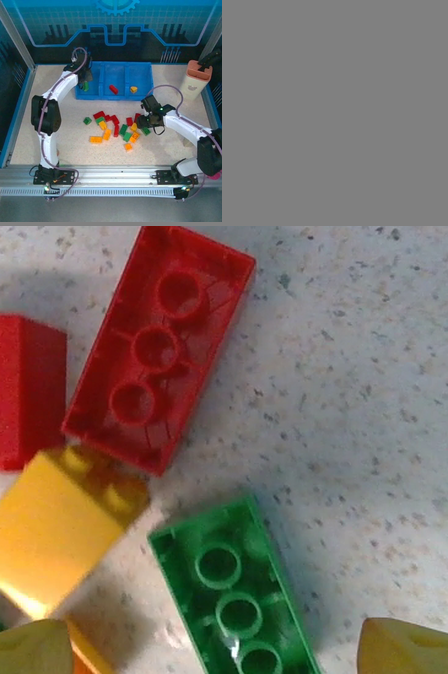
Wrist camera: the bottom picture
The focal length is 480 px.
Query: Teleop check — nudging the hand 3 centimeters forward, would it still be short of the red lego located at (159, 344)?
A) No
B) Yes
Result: B
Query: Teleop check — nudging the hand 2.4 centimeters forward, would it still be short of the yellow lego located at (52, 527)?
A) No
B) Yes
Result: B
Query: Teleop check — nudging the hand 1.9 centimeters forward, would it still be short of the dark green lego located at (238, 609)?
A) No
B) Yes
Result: B
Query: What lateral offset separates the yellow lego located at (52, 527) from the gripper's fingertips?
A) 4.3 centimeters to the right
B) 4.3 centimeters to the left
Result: B
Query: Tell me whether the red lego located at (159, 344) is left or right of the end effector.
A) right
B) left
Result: B
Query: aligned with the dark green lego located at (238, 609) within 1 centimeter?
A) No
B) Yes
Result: A
